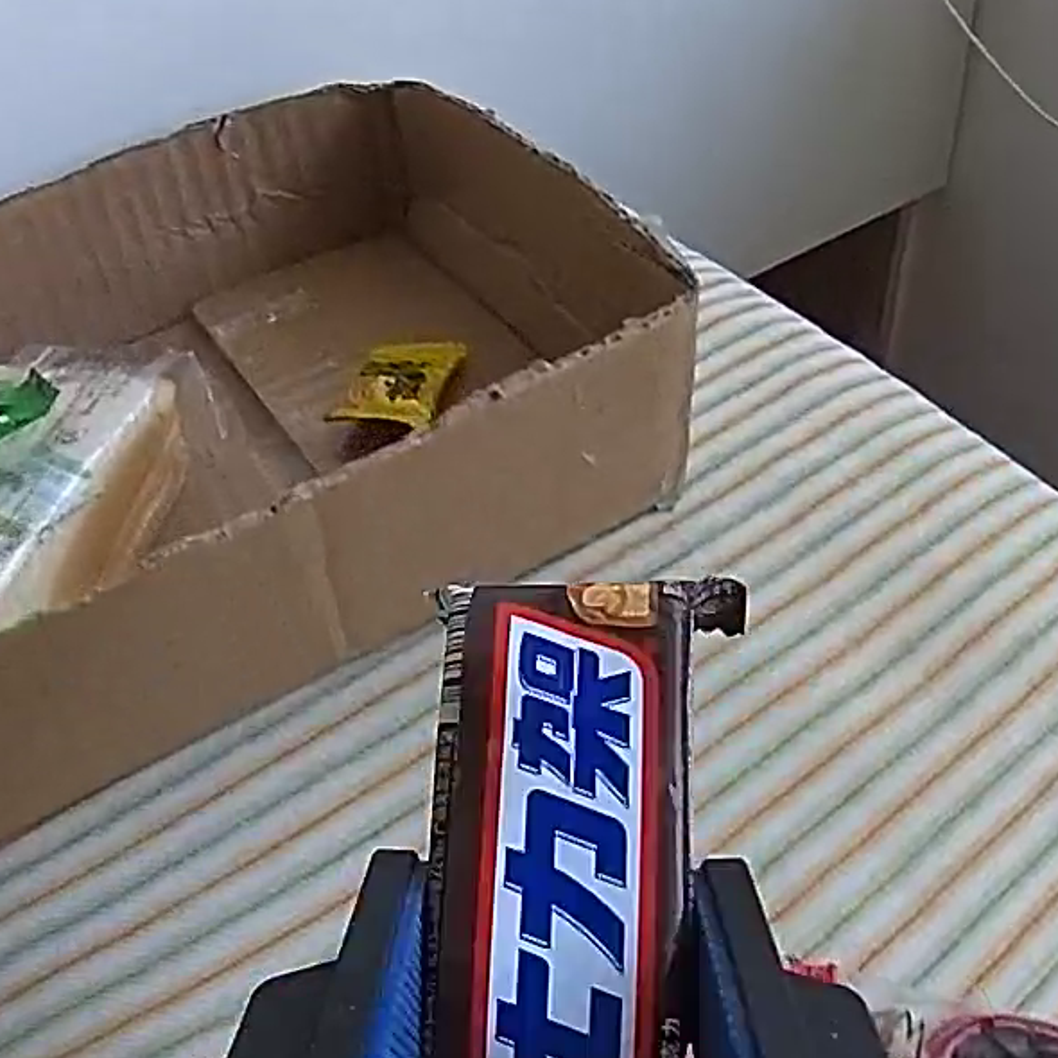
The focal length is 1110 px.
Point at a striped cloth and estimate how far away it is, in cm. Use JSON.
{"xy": [988, 766], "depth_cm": 22.5}
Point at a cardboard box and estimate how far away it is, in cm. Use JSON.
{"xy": [282, 234], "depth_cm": 34.3}
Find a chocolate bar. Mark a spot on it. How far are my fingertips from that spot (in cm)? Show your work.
Where the fingertips would meet: pixel (551, 915), depth ≈ 12.9 cm
Chocolate bar: pixel (560, 969), depth ≈ 10.6 cm
Ahead = object depth − fingertip depth = 10.6 − 12.9 = -2.3 cm
Right of the fingertips ≈ 0.1 cm
Down from the fingertips ≈ -0.1 cm
Total distance = √(ahead² + right² + down²) = √((-2.3)² + 0.1² + (-0.1)²) = 2.3 cm
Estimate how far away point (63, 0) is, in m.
0.273
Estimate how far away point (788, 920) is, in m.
0.207
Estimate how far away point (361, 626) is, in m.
0.242
